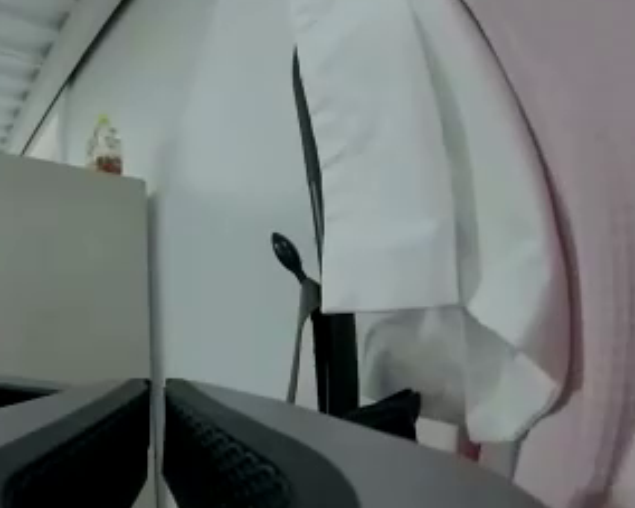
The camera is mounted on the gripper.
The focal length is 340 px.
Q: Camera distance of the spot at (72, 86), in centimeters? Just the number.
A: 120.6
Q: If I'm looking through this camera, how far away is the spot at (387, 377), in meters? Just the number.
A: 0.262
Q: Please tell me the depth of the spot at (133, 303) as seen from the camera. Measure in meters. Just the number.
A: 0.662
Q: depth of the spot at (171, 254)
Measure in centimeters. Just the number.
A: 72.3
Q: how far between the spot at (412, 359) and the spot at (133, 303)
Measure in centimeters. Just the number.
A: 61.6
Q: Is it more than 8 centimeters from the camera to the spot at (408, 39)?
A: yes
